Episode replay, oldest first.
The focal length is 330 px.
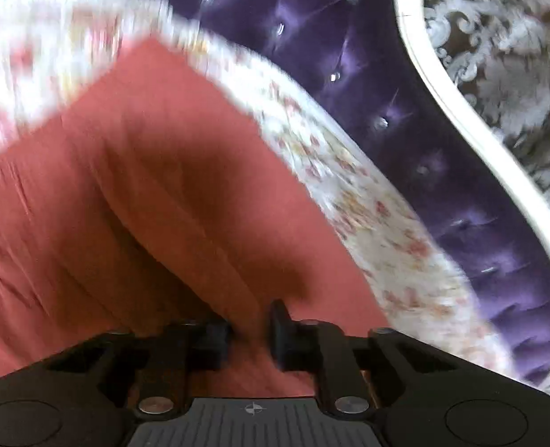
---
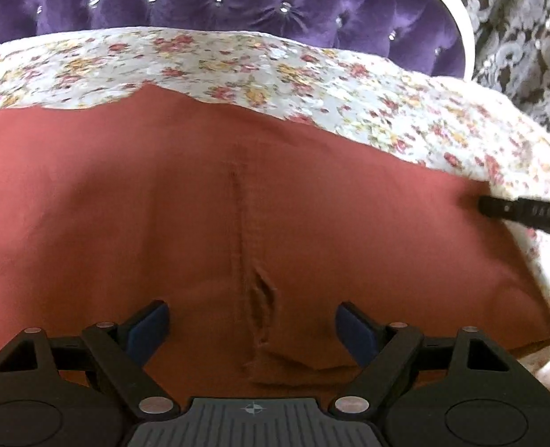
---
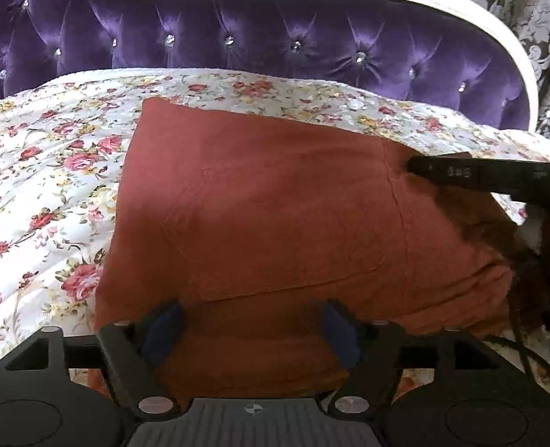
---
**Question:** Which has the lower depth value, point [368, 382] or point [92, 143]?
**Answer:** point [368, 382]

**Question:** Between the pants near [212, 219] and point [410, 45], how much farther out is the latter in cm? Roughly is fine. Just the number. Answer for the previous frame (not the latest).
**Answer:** 31

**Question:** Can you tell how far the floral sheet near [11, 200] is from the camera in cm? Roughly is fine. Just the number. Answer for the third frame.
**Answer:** 20

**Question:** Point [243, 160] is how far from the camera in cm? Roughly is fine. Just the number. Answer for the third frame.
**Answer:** 22

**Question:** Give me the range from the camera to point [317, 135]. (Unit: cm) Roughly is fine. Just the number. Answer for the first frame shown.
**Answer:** 38

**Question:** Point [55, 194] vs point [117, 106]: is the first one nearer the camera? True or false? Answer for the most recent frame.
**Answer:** True.

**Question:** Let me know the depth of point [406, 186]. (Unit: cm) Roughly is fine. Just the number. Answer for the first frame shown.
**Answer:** 47

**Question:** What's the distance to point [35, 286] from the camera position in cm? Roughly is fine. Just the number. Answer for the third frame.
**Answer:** 15

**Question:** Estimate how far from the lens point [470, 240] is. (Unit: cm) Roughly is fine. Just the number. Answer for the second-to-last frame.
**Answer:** 23

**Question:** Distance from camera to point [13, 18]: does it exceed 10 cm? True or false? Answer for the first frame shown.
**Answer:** True.

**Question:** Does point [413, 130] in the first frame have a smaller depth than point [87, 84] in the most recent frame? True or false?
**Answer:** False.

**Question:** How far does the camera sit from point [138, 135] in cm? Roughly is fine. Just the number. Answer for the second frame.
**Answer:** 20

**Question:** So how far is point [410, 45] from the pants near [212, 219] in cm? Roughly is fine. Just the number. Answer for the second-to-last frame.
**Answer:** 51

